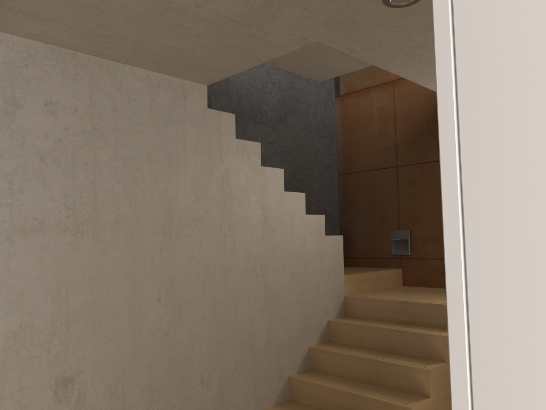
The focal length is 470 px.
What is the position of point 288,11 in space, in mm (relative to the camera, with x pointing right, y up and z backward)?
(75, 917, -2243)

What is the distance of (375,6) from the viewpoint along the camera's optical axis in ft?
7.25

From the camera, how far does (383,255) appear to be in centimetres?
512

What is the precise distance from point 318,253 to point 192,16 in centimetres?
232

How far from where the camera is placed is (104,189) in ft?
8.93

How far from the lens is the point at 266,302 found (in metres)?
3.56

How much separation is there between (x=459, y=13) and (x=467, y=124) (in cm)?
11

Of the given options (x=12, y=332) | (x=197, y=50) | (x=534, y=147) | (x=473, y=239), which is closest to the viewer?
(x=534, y=147)

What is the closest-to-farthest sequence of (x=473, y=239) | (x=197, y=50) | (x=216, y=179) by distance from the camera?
(x=473, y=239)
(x=197, y=50)
(x=216, y=179)

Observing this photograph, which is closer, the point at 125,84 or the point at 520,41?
the point at 520,41

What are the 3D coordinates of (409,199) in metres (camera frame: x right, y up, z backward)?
(1.42, 0.05, -4.92)

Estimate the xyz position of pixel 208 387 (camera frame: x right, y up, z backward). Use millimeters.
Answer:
(-430, -1209, -3139)

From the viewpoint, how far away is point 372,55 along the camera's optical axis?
2.81 m

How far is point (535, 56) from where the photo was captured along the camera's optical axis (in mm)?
426

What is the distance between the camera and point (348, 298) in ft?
13.8

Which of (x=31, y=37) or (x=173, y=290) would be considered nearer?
(x=31, y=37)

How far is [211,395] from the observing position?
3.15 metres

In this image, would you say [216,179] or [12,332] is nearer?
[12,332]

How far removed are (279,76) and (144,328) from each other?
3.12 metres

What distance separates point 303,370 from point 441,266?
180 cm

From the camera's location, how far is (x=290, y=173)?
5.02 m

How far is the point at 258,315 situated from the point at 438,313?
1.38 metres

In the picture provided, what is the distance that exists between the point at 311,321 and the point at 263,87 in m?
2.37
